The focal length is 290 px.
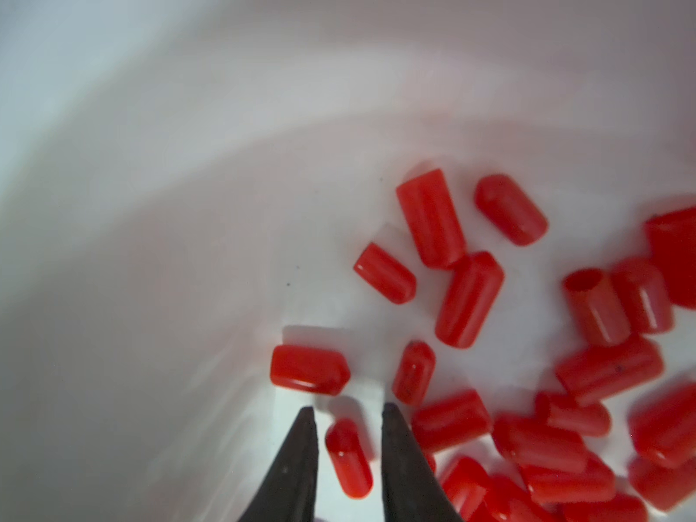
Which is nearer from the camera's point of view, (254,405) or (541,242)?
(541,242)

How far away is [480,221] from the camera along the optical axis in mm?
77

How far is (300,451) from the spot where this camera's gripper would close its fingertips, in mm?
25

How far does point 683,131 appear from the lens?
6.5 cm

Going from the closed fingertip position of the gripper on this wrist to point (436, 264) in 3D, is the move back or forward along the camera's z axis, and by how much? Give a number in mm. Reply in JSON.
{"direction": "back", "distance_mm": 21}

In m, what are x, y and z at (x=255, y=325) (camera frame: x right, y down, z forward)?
(-0.030, 0.019, 0.096)

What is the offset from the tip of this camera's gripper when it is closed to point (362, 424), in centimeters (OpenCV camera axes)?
(0.5, 0.4, 0.6)

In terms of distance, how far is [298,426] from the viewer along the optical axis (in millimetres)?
84

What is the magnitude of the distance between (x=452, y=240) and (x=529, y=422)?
59mm

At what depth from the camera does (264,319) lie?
0.310 feet

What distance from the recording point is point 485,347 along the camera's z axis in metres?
0.088

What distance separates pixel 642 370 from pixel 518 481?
0.051 m

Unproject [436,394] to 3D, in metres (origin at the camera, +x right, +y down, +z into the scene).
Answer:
(0.028, 0.039, 0.094)

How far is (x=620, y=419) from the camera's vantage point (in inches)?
3.53

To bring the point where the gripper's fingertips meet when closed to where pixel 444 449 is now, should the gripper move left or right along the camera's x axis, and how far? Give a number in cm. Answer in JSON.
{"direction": "right", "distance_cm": 3.0}

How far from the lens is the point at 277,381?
91 millimetres

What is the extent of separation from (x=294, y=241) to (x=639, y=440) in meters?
0.114

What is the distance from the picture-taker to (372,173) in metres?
0.076

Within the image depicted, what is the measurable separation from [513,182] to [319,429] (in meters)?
0.095

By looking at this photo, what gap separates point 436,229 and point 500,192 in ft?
0.055

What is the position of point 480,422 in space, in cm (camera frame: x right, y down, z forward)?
(3.9, 4.4, 8.7)

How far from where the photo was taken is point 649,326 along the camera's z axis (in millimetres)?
73

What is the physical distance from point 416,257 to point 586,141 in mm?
46

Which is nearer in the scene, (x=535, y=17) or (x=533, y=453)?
(x=535, y=17)

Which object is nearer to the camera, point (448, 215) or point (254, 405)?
point (448, 215)
